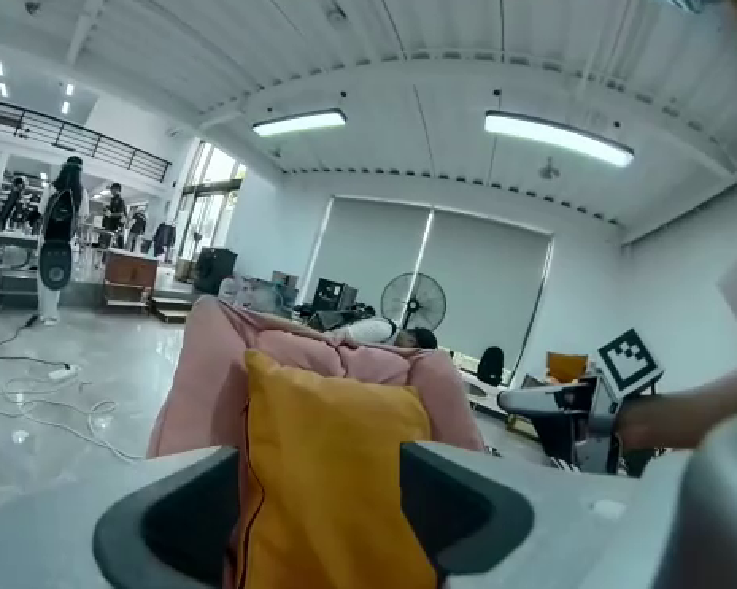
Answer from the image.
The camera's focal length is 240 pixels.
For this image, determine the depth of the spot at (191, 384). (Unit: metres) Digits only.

0.25

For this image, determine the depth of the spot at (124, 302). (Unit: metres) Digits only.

2.09

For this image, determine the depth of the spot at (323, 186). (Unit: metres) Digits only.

4.10

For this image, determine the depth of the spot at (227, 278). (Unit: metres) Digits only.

3.60

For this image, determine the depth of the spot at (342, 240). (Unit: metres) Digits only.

4.04

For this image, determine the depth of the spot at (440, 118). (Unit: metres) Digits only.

2.23

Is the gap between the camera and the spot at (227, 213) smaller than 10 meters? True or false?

true

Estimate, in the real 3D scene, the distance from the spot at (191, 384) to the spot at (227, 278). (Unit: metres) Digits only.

3.98

